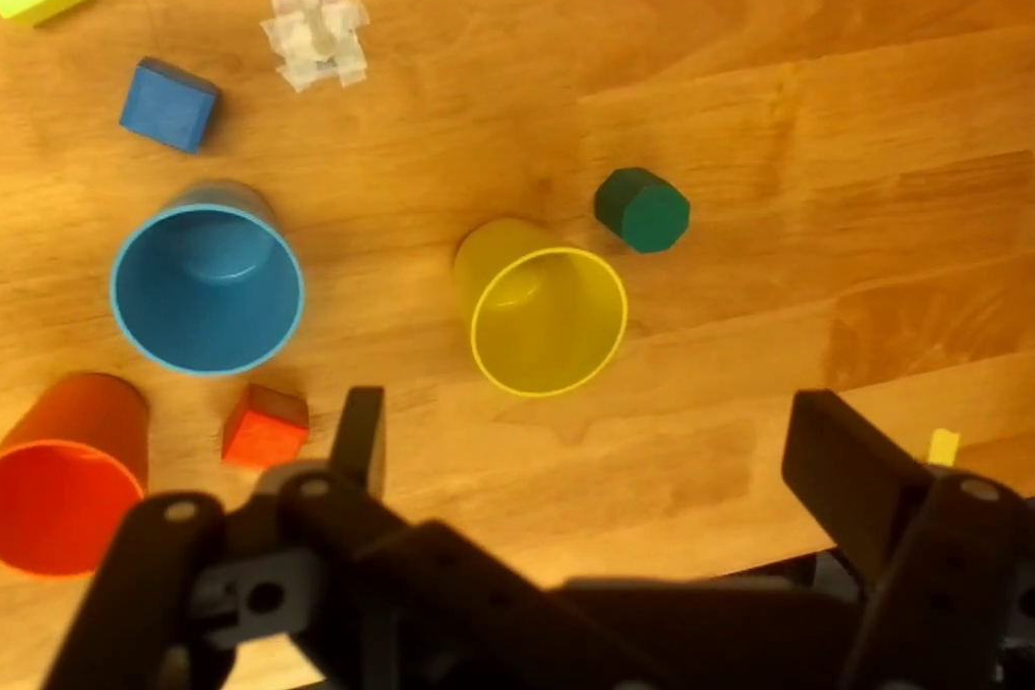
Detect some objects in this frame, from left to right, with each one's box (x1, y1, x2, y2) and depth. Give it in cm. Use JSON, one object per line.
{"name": "blue cup", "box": [111, 181, 305, 376], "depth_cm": 39.4}
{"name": "blue block", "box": [120, 58, 220, 154], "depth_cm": 33.1}
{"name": "red block", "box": [221, 384, 309, 470], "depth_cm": 41.0}
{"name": "yellow cup", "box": [454, 218, 628, 397], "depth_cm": 42.2}
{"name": "green block", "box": [594, 168, 690, 253], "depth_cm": 39.3}
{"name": "yellow block", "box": [928, 429, 960, 467], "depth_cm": 57.0}

